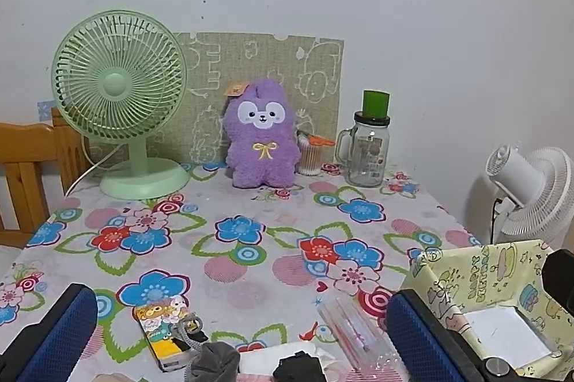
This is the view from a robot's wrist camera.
width of the purple plush, in inches? Roughly is fine.
Probably around 5 inches.
How far from the green fan located at 120,65 is the gray pouch located at 212,372, in inches? Roughly is fine.
Approximately 17 inches.
